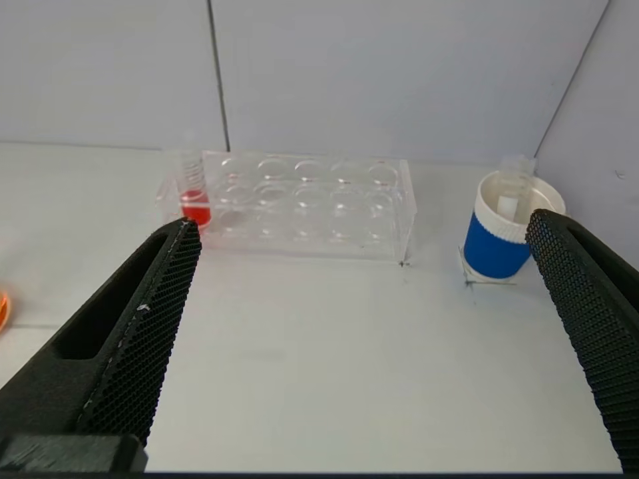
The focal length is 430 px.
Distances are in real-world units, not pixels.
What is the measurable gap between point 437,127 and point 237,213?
0.880 ft

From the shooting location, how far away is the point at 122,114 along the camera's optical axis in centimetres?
52.6

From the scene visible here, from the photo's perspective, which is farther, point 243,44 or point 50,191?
point 50,191

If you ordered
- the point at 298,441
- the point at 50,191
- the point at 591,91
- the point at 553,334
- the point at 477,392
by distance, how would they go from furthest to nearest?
the point at 50,191
the point at 591,91
the point at 553,334
the point at 477,392
the point at 298,441

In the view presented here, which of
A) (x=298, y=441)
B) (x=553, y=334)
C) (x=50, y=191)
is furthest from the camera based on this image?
(x=50, y=191)

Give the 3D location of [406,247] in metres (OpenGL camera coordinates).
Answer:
(0.086, -0.008, -0.424)

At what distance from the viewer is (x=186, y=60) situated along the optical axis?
18.71 inches

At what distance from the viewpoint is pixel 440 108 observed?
1.672 feet

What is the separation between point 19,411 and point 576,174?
0.53 metres

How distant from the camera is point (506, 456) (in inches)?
12.56

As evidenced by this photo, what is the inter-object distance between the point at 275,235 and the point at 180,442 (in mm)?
205

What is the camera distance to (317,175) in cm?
45.8

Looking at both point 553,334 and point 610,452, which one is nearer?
point 610,452

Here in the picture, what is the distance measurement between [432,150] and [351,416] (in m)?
0.35

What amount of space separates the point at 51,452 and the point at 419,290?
1.265ft

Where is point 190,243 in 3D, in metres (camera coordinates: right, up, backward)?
(-0.035, -0.001, -0.120)

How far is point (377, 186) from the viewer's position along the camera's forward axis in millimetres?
422

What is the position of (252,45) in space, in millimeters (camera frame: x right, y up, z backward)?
(-70, 205, -461)

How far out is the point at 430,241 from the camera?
1.530 ft

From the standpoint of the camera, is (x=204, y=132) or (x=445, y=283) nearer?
(x=445, y=283)

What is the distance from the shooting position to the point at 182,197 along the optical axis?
15.52 inches

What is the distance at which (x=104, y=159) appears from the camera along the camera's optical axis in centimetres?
54.2

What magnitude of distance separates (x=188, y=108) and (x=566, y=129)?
1.451 feet
